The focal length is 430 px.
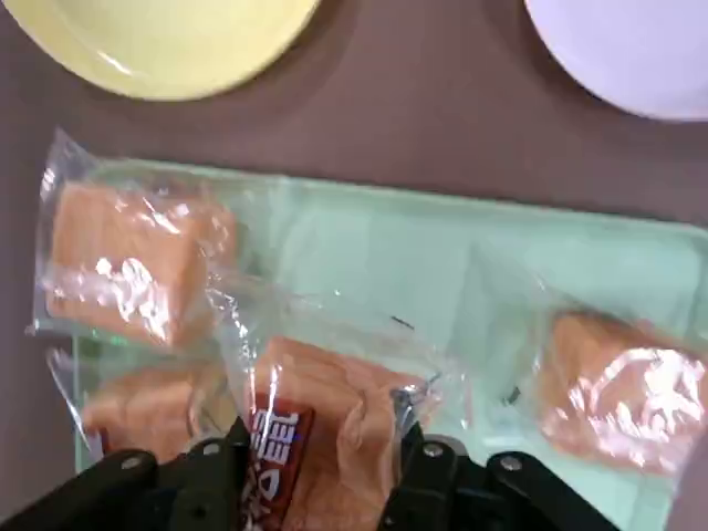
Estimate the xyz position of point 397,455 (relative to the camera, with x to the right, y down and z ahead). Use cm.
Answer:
(1.1, 4.8, 11.3)

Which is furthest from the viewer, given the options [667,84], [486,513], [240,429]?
[667,84]

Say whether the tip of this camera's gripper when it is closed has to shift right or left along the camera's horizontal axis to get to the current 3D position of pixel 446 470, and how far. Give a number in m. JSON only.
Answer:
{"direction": "right", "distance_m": 0.029}

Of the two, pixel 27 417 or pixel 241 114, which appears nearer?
pixel 241 114

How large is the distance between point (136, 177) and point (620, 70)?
0.875 ft

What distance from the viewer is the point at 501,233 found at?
0.802ft

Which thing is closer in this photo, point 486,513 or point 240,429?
point 486,513

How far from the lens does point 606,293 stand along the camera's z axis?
0.248m

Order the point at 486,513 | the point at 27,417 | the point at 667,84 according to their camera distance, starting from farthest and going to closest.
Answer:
the point at 27,417 → the point at 667,84 → the point at 486,513

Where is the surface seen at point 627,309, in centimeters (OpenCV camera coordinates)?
(15.9, 2.2, 25.0)

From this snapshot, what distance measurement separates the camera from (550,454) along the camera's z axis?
0.266 metres

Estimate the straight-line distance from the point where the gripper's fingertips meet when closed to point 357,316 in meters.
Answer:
0.102

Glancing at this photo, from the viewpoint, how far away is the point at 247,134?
0.241 m

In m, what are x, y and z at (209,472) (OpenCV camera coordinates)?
(-0.033, 0.045, 0.096)

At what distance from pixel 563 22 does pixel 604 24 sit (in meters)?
0.022

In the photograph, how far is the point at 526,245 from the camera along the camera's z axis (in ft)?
0.804

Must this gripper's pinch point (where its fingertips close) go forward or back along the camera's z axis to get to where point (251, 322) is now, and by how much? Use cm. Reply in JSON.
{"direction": "forward", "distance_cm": 2.3}

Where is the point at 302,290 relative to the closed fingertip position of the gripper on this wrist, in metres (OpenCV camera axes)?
(-0.023, -0.040, 0.099)

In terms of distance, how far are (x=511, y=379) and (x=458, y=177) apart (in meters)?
0.126

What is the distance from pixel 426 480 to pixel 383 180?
0.590 ft

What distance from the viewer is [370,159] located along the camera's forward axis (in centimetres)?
24.1

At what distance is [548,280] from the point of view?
0.814 ft

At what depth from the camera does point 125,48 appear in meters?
0.230

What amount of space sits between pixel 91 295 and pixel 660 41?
0.319m

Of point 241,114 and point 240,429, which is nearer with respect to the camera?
point 240,429

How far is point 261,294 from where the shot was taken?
244mm

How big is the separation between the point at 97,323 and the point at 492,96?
242 mm
